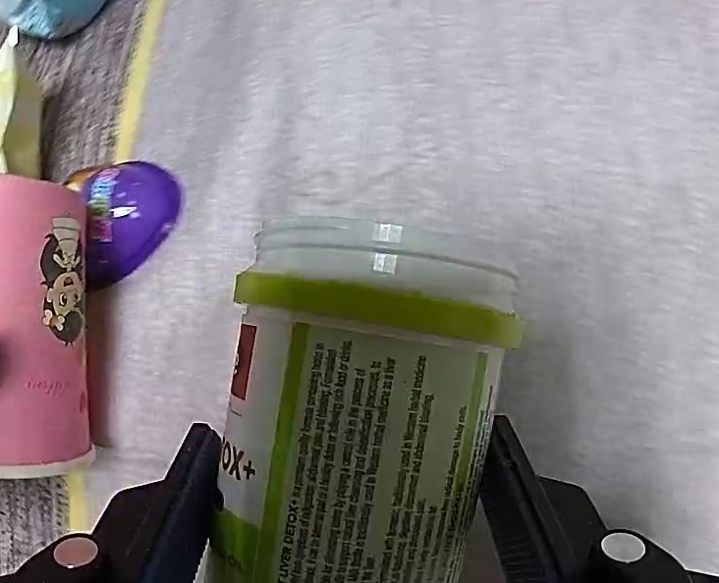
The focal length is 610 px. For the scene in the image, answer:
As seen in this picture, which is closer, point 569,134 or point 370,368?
point 370,368

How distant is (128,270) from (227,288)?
43 millimetres

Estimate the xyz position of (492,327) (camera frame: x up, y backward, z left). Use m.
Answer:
(-0.006, -0.094, -0.021)

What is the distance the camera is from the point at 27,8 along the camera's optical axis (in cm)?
25.2

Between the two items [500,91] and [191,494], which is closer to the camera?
[191,494]

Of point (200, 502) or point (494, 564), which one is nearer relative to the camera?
point (200, 502)

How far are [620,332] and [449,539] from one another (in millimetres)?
78

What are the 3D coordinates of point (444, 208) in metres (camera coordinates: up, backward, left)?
(0.023, -0.169, -0.024)

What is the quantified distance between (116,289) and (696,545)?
7.87 inches

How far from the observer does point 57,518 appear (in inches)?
7.59

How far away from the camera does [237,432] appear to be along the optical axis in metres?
0.097

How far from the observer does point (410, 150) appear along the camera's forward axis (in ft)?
0.583

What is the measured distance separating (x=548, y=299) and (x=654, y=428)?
44mm

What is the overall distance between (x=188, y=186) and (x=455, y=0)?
0.113m

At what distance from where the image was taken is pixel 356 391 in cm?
8.9

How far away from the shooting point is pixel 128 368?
0.639 feet

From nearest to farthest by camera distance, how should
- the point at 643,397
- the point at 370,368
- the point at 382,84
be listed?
the point at 370,368 < the point at 643,397 < the point at 382,84

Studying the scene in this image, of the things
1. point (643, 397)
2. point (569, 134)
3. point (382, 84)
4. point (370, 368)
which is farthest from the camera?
point (382, 84)

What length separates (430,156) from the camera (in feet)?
0.573

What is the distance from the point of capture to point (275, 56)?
0.206 m

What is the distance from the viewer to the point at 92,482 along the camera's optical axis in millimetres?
190

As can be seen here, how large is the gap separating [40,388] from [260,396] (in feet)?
0.318

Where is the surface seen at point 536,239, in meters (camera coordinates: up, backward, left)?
(0.014, -0.157, -0.048)
